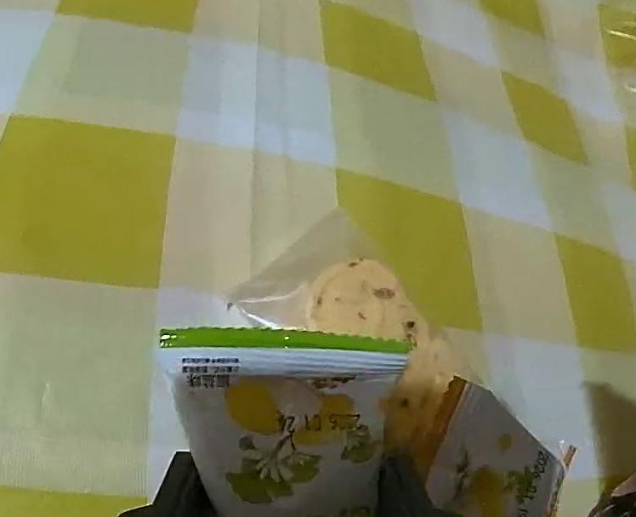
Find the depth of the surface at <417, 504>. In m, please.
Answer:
Maybe 0.091 metres.
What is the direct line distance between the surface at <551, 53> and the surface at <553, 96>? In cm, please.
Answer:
Best guess: 4.7 centimetres.
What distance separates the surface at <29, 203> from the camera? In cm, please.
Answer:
13.5 centimetres or so.
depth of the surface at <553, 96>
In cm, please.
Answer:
29.2 centimetres, roughly.
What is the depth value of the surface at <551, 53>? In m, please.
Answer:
Roughly 0.314 metres.
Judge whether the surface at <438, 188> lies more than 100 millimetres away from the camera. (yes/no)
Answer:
Yes
